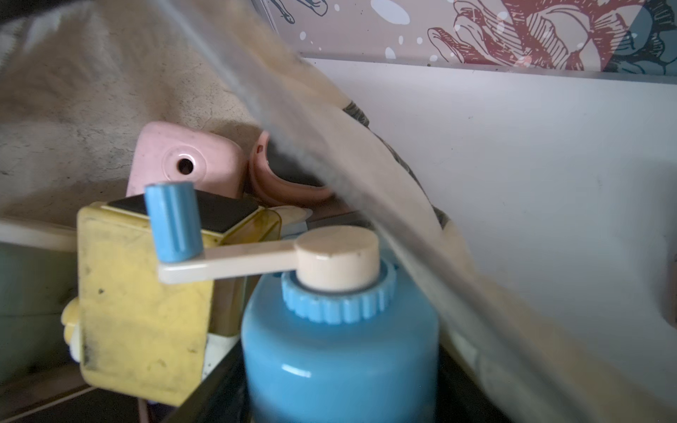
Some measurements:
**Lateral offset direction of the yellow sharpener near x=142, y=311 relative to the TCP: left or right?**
left

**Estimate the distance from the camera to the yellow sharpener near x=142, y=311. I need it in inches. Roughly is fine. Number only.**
3

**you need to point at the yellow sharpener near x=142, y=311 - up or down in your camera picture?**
up

